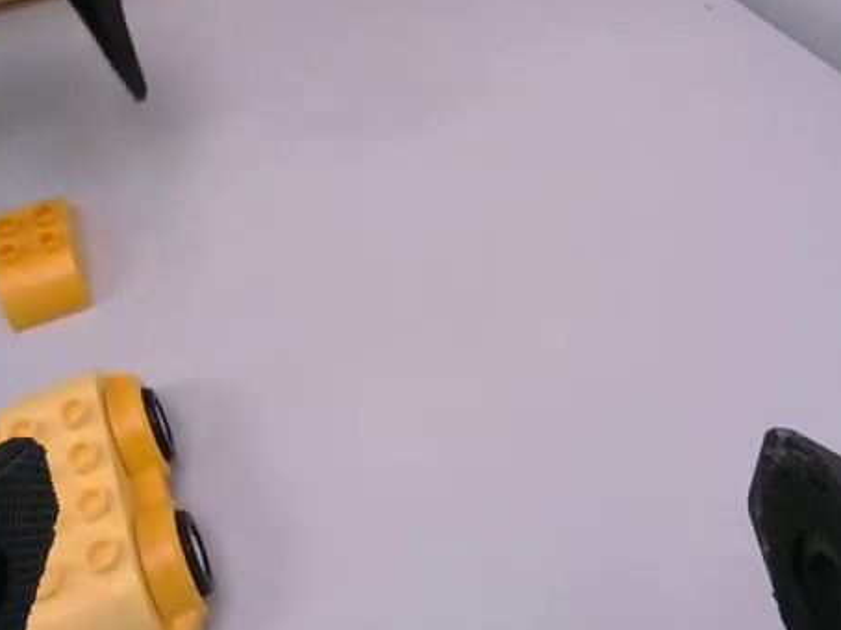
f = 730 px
If you cropped rows off the bottom of the photo one at a time, which of the black wheel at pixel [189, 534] or the block at pixel [41, 284] would disappear first? The black wheel
If the image were flipped so that up becomes down, which side of the black wheel would the block at pixel [41, 284] be on, right or left? Left
In a copy of this image mirrored left-to-right, is the black wheel to the left or right of the block at pixel [41, 284]? Left
